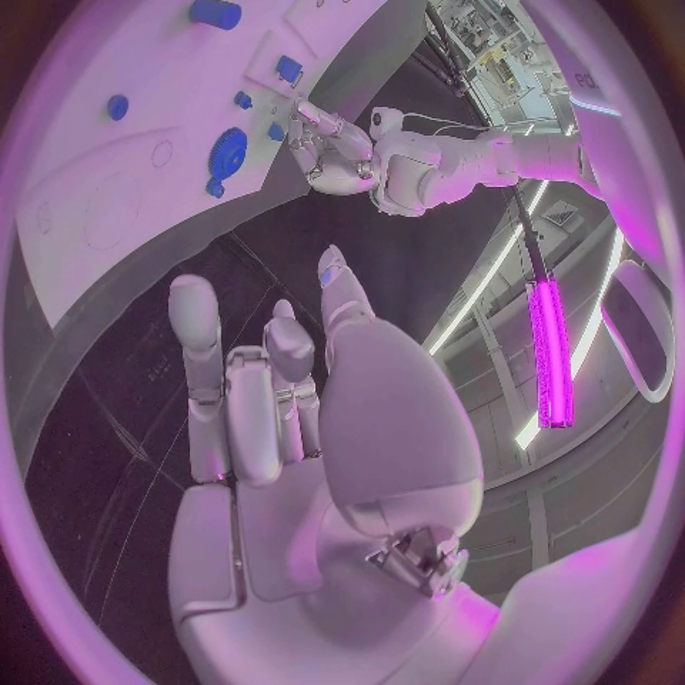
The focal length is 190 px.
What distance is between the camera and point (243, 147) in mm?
183

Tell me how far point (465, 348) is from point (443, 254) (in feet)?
6.71

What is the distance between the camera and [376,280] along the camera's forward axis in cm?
109.2

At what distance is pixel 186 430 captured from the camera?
534 millimetres

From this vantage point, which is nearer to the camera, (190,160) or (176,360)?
(190,160)

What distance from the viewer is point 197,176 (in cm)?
16.6

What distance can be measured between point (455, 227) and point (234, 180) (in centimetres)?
129.3

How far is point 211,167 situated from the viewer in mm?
170

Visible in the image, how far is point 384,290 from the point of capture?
3.715 ft

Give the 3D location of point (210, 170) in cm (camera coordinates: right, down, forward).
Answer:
(-15.9, -17.3, 17.5)

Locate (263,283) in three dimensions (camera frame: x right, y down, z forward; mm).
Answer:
(-323, -209, 804)

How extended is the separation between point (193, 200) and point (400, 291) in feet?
3.73

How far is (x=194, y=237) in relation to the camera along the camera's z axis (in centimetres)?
24.9

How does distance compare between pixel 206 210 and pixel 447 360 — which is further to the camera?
pixel 447 360

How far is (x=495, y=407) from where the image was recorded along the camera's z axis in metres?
2.10

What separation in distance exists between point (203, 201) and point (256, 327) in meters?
0.59

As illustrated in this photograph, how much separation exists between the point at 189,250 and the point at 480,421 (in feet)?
10.66

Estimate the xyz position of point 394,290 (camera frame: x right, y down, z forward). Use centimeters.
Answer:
(36.1, -25.7, 114.5)

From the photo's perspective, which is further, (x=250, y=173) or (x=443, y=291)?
(x=443, y=291)

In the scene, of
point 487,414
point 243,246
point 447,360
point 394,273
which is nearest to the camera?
point 243,246

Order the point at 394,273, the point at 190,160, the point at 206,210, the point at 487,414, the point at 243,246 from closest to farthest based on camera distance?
the point at 190,160 < the point at 206,210 < the point at 243,246 < the point at 394,273 < the point at 487,414

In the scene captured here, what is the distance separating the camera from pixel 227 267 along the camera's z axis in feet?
2.31

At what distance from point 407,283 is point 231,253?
985 mm
